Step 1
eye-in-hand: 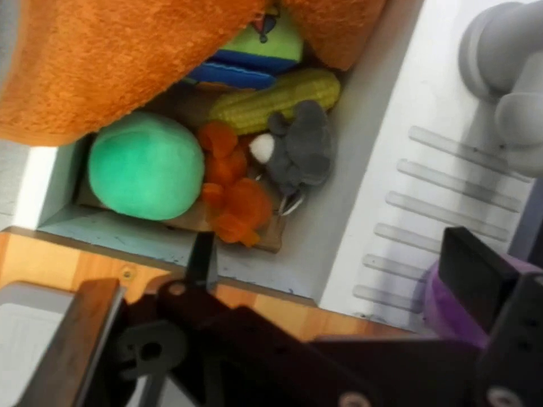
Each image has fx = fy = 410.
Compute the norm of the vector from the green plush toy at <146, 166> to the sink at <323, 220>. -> 101 mm.
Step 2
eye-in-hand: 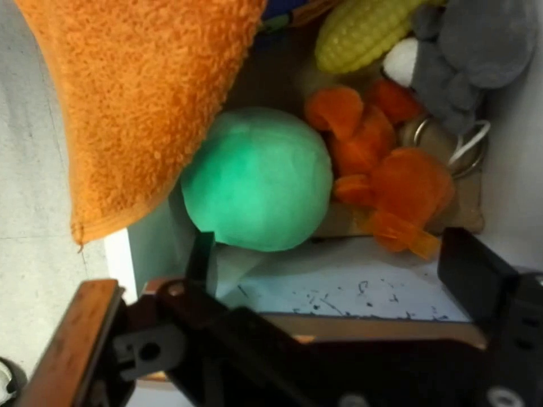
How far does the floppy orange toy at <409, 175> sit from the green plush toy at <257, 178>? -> 63 mm.
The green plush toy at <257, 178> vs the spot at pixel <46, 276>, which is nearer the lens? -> The green plush toy at <257, 178>.
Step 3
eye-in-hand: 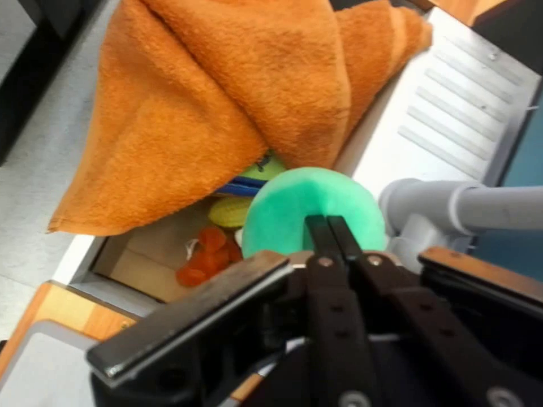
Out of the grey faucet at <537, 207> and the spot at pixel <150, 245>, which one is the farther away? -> The spot at pixel <150, 245>.
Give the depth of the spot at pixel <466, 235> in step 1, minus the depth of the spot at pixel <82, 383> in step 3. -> 73 mm.
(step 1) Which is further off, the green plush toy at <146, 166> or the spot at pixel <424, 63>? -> The green plush toy at <146, 166>.
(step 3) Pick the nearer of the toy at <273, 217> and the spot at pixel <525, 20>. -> The toy at <273, 217>.
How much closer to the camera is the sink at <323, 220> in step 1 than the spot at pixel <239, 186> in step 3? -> 90 mm.
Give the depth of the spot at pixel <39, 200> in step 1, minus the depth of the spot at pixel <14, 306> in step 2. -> -710 mm.
